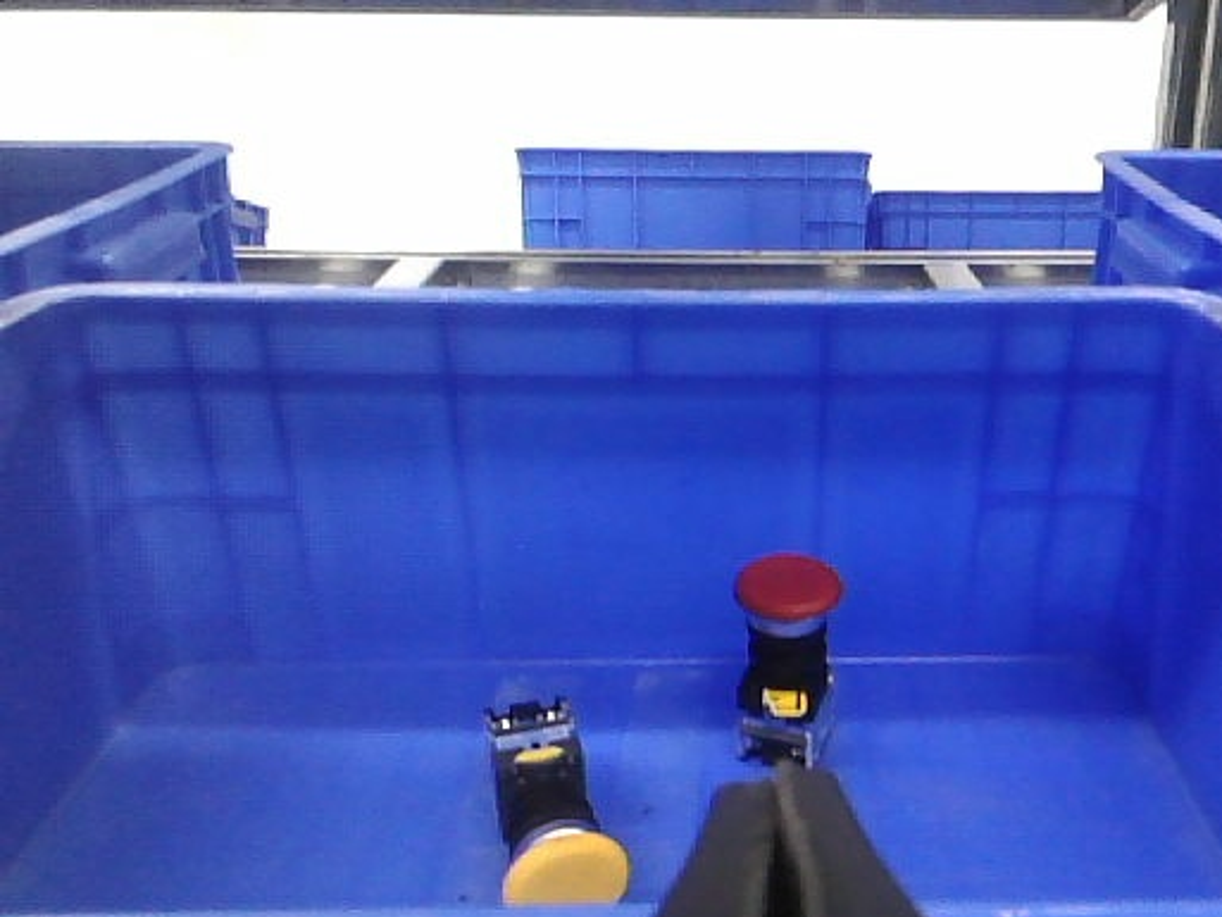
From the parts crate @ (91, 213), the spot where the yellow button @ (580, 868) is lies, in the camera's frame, 0.247 m to the right, 0.249 m down and 0.170 m back.
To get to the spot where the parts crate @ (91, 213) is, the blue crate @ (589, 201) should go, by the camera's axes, 0.112 m to the left, 0.217 m down and 0.713 m back.
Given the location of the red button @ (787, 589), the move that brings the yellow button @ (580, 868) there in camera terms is 0.064 m to the right, 0.084 m up and 0.039 m forward.
